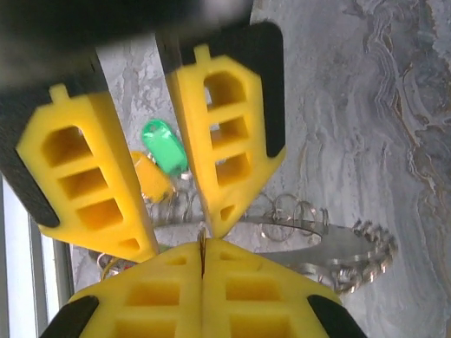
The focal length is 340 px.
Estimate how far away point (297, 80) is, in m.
0.263
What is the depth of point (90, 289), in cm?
6.7
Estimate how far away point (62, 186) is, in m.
0.086
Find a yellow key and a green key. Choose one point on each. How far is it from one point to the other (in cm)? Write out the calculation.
Yellow key: pixel (147, 175), depth ≈ 25.0 cm
Green key: pixel (165, 149), depth ≈ 24.9 cm
Offset in the image plane ≈ 2.3 cm
Depth offset = 25.0 − 24.9 = 0.1 cm
Straight-line distance = √(offset in the image plane² + depth offset²) = √(2.3² + 0.1²) = 2.3 cm
